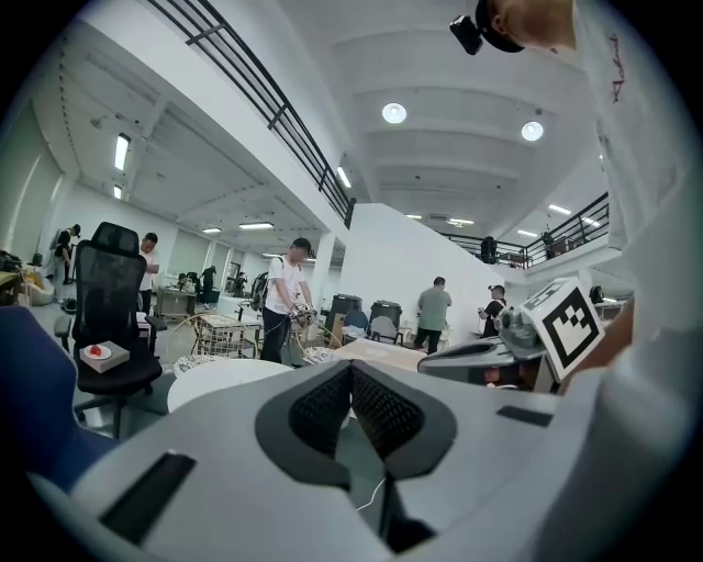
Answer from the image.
Operator: Is point (234, 251) less than 1000 cm away from where the picture was taken? Answer in JSON.
Robot: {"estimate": true}
Operator: So how far away from us is point (337, 307) in this picture, in centimetres? Answer in JSON.
Robot: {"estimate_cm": 328}
Operator: Do you think point (380, 158) or point (212, 175) is closer to the camera? Answer in JSON.
Robot: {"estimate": "point (212, 175)"}
